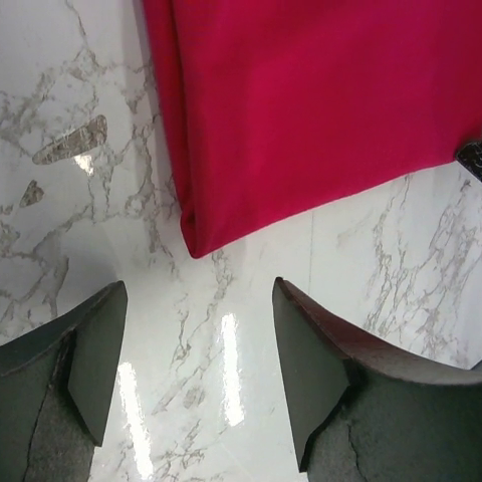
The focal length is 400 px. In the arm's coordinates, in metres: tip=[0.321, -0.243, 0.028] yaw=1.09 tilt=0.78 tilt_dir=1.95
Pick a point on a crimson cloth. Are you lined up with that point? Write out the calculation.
Crimson cloth: pixel (299, 104)
Spot straight below the gripper: (172, 275)
Gap right in the picture ≈ 0.052 m
Gap up in the picture ≈ 0.068 m
Picture right, in the arm's axes = (cos(yaw), sin(yaw)) = (cos(1.09), sin(1.09)) = (0.462, 0.887)
Picture up, in the arm's axes = (-sin(yaw), cos(yaw)) = (-0.887, 0.462)
Move = gap right · picture right + gap up · picture up = 0.052 · (0.462, 0.887) + 0.068 · (-0.887, 0.462) = (-0.036, 0.078) m
Goal = tip + move = (0.321, -0.243) + (-0.036, 0.078) = (0.285, -0.165) m
Length of the move = √((-0.036)² + 0.078²) = 0.086 m
Lined up (within 0.02 m)? 0.086 ≥ 0.02, so no
